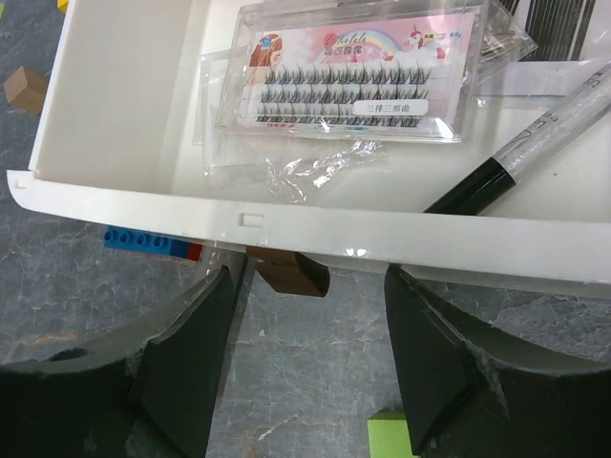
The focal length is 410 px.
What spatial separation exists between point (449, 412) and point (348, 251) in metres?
0.05

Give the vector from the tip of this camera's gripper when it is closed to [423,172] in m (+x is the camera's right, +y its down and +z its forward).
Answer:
(0.048, -0.041, 0.022)

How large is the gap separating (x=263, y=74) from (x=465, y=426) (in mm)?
178

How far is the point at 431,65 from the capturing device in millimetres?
162

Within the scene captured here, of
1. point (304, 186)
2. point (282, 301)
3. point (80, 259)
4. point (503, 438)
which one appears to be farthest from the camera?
point (80, 259)

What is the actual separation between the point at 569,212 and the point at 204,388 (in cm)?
13.8

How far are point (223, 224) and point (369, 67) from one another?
96mm

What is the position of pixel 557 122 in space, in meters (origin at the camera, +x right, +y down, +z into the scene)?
(0.090, -0.038, 0.144)

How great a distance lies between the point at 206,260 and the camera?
0.971ft

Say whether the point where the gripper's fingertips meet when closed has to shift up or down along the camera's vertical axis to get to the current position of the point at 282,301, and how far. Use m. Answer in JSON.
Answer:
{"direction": "down", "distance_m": 0.031}

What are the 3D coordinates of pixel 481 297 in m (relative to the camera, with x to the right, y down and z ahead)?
(0.099, 0.038, 0.230)

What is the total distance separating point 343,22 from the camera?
186 millimetres

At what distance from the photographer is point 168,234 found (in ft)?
0.47

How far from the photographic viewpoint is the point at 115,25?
20.5cm

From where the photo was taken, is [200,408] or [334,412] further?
[334,412]

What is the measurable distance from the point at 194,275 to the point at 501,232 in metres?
0.25

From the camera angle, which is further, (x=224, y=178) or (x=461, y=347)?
(x=224, y=178)

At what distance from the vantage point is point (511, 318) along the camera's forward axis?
0.728ft

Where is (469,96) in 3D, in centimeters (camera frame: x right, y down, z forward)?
(6.3, -5.1, 15.8)

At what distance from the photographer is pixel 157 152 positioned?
0.760 ft

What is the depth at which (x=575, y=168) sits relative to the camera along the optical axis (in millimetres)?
150

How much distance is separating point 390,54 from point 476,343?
0.13 meters

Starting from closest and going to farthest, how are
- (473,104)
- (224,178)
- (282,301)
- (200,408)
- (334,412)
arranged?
(200,408) < (473,104) < (224,178) < (334,412) < (282,301)

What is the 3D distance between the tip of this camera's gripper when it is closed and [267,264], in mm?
16

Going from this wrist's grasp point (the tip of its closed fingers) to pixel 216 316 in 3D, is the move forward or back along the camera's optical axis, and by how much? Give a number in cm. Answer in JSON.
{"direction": "back", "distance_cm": 2.7}

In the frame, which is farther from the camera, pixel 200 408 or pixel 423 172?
pixel 423 172

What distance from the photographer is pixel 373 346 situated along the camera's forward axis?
24.8 centimetres
